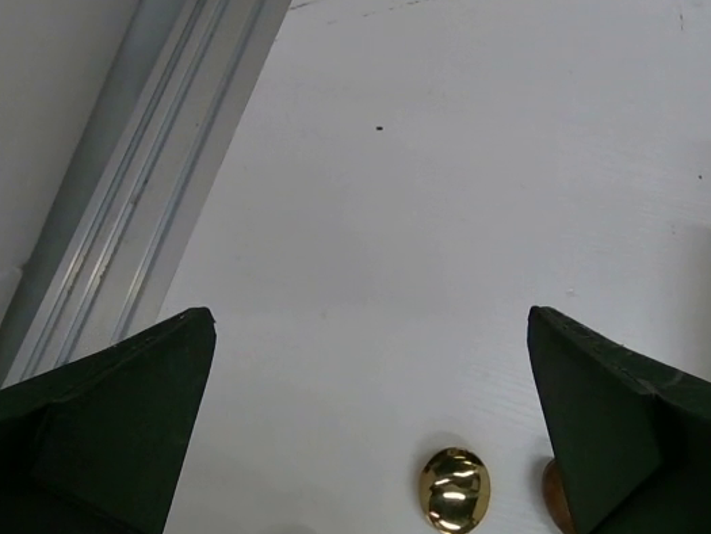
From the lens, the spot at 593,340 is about 0.109 m away.
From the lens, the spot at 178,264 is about 0.360 m away.
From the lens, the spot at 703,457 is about 0.065 m away.
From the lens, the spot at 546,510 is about 0.285 m away.
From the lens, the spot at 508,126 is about 0.362 m away.
